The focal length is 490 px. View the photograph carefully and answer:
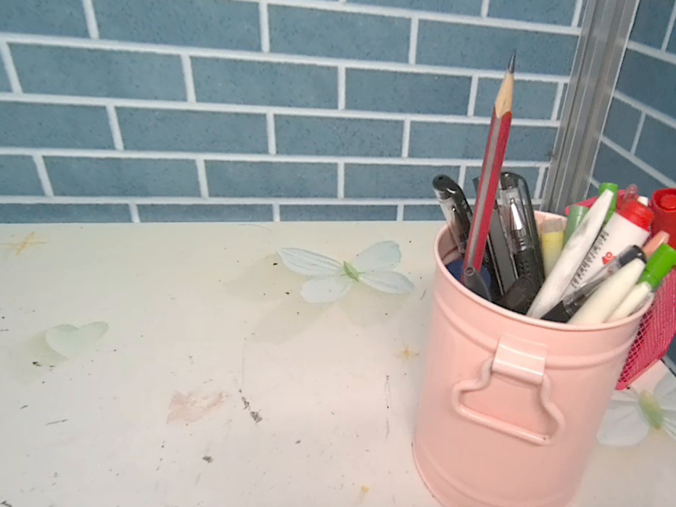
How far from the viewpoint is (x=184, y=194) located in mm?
501

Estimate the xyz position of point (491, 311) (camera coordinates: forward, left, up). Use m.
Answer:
(0.173, -0.058, -0.020)

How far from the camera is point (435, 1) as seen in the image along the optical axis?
436 millimetres

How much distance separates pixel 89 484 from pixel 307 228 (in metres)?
0.272

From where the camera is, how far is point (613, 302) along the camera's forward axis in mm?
161

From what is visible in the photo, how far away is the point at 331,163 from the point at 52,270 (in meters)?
0.242

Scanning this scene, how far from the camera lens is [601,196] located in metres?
0.194

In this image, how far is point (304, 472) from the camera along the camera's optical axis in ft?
0.835

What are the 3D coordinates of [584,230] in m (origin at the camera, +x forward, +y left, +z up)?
(0.198, -0.108, 0.009)

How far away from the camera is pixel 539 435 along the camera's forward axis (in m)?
0.186

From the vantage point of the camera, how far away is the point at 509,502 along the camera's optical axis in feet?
0.691

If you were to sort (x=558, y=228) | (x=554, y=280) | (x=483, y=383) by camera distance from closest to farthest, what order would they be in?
(x=483, y=383) < (x=554, y=280) < (x=558, y=228)

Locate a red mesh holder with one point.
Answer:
[667, 320]

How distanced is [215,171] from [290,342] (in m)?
0.212

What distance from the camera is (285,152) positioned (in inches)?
19.24

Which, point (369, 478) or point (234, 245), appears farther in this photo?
point (234, 245)

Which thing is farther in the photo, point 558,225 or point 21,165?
point 21,165

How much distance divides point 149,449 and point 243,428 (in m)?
0.046
